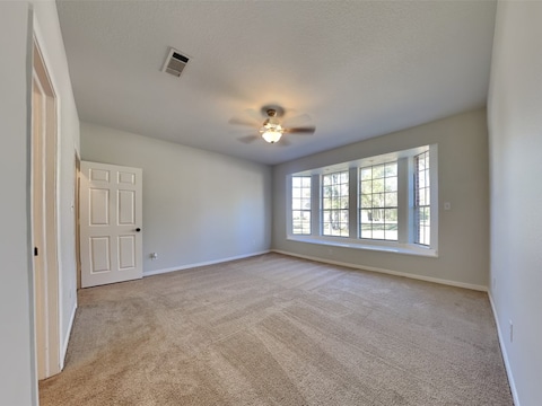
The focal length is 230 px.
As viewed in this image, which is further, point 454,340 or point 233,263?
point 233,263

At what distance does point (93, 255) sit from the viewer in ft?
11.7

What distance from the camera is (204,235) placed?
4.95m

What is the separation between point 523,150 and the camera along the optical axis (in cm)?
122

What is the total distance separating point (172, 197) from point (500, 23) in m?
4.72

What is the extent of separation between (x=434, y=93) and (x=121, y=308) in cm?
437

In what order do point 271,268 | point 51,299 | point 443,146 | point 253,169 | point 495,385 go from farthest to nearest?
point 253,169
point 271,268
point 443,146
point 51,299
point 495,385

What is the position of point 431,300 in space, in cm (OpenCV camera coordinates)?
(196, 118, 273)

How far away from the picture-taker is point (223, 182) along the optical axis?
5270 mm

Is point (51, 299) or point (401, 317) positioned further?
point (401, 317)

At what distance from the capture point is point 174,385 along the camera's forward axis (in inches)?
61.4

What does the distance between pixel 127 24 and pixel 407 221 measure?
4445 millimetres

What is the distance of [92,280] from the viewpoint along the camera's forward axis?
3.55 meters

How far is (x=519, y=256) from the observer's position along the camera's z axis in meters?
1.30

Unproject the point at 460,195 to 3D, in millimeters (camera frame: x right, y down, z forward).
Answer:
(2686, -103, 3164)

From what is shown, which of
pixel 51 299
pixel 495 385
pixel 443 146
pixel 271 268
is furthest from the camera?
pixel 271 268

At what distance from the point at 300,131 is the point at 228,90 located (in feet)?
3.53

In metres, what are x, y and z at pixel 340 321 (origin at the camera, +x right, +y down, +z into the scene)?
(0.70, 1.19, 2.29)

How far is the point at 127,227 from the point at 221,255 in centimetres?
195

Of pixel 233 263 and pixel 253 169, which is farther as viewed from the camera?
pixel 253 169

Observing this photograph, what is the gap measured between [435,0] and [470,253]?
3.08m

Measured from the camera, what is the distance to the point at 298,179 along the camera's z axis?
593cm

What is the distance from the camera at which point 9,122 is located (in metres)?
0.89
